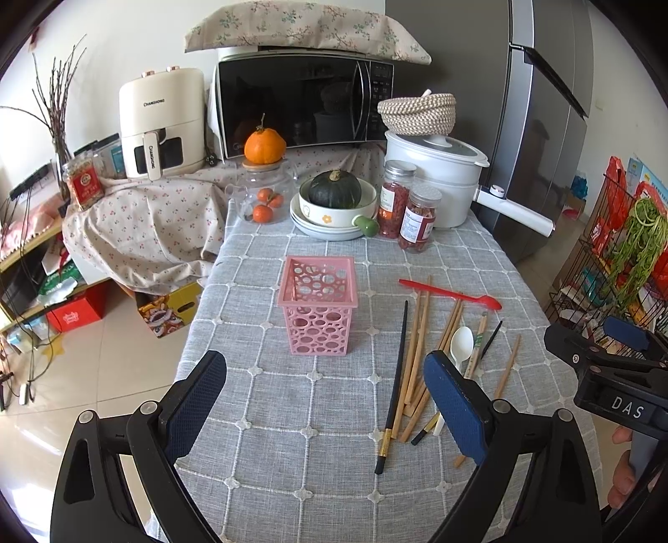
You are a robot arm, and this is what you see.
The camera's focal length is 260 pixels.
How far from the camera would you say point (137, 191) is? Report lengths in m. Roughly 0.47 metres
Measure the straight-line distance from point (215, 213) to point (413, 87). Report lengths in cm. Roughly 75 centimetres
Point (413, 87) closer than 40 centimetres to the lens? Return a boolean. False
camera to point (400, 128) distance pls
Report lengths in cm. Roughly 44 centimetres
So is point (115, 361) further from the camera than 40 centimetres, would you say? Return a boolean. True
